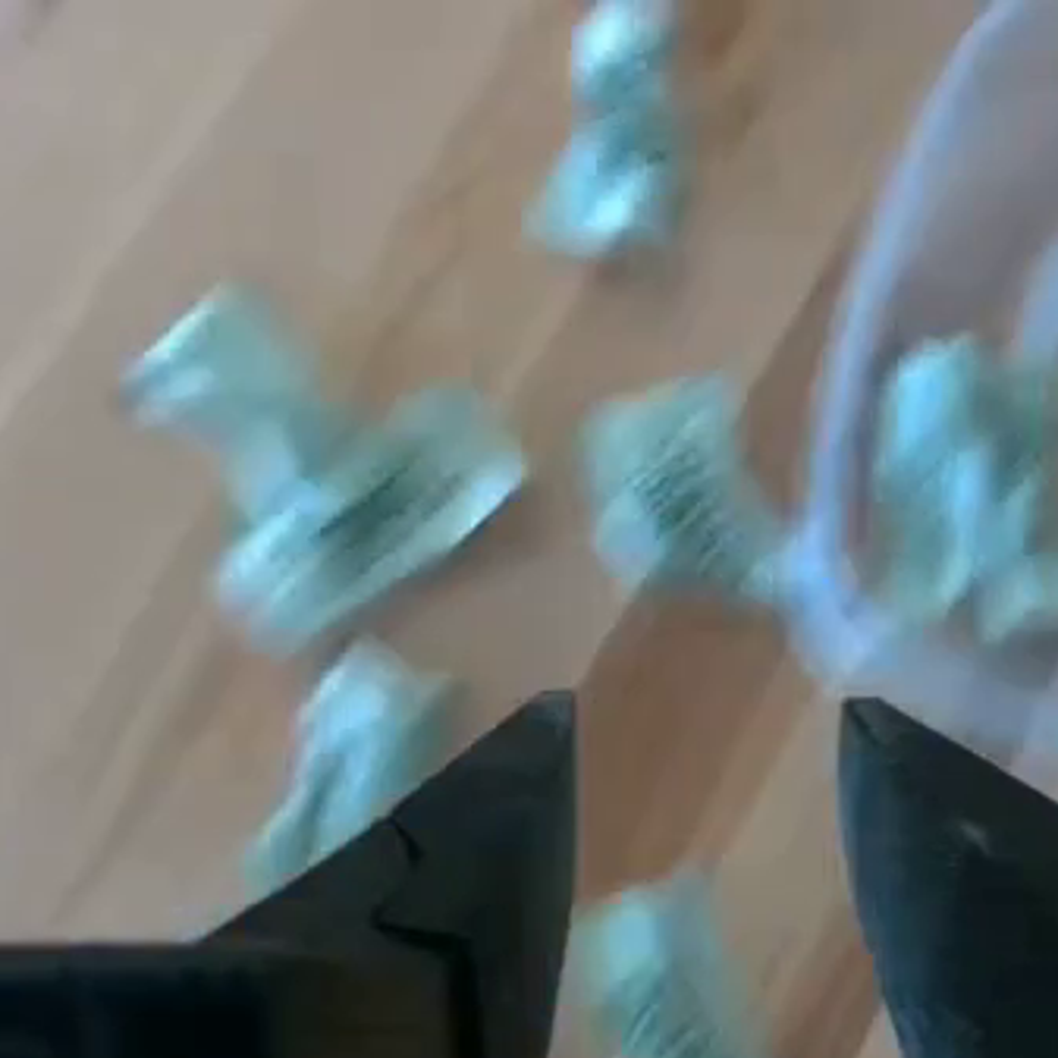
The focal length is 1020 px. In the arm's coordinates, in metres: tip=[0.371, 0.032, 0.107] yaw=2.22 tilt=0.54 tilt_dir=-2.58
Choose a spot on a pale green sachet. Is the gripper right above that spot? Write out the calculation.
Pale green sachet: pixel (654, 971)
Going straight down, the gripper lands at: (653, 763)
Error right in the picture ≈ 0.000 m
Error up in the picture ≈ -0.043 m
Picture right, in the arm's axes = (cos(yaw), sin(yaw)) = (cos(2.22), sin(2.22)) = (-0.605, 0.797)
Picture up, in the arm's axes = (-sin(yaw), cos(yaw)) = (-0.797, -0.605)
Move = error right * picture right + error up * picture up = 0.000 * (-0.605, 0.797) + (-0.043) * (-0.797, -0.605) = (0.034, 0.026) m
Goal = tip + move = (0.371, 0.032) + (0.034, 0.026) = (0.405, 0.058) m
Distance to move = sqrt(0.034^2 + 0.026^2) = 0.043 m
Lined up (within 0.02 m)? 0.043 >= 0.02, so no
